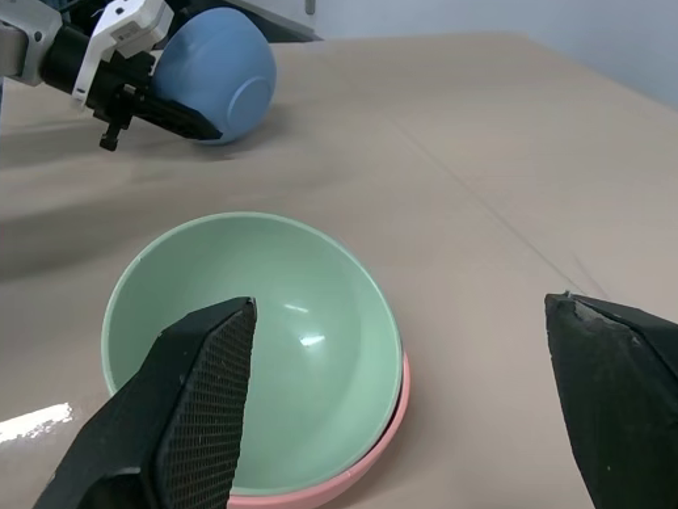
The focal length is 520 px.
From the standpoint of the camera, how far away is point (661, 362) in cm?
6.7

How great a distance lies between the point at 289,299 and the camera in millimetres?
282

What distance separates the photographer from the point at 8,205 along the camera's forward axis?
1.351ft

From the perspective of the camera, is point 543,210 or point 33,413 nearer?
point 33,413

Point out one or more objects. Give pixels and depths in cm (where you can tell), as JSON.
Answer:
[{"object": "pink bowl", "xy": [336, 482], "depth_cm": 19.9}, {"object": "green bowl", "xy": [257, 336]}]

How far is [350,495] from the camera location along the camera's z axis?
25.3 centimetres

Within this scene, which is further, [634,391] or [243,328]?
[243,328]

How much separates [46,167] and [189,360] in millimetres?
460

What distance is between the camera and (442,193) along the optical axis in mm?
467

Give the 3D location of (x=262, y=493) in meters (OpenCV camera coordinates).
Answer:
(-0.029, 0.090, 0.194)

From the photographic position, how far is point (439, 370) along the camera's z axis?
0.311 m

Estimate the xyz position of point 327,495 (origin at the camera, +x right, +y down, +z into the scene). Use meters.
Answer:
(-0.005, 0.095, 0.203)

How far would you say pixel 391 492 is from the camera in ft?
0.835

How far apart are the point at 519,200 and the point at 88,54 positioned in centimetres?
37.5

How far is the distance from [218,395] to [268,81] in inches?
17.31

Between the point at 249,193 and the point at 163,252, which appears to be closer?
the point at 163,252

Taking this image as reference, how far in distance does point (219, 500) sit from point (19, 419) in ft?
0.834

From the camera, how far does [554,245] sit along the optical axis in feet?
1.372
